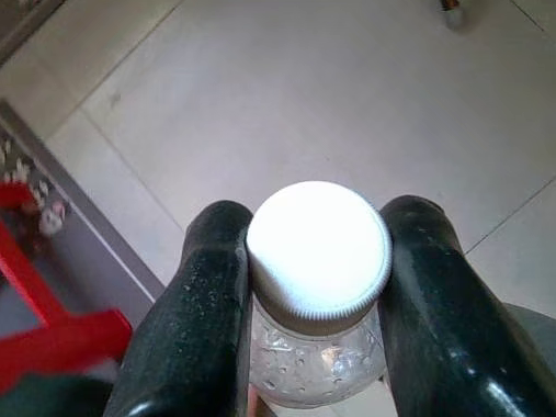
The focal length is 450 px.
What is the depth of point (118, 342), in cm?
69.5
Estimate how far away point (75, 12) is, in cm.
77.4
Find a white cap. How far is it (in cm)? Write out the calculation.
Location: (318, 241)
Edge pixels: (310, 181), (331, 333)
Size in the image = sqrt((331 - 310)**2 + (333 - 181)**2) = 153 px
Actual size ~ 2.9 cm
Distance from the camera = focal length * actual size / size in the image = 450 * 2.9 / 153 = 8.5 cm
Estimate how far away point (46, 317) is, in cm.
62.8
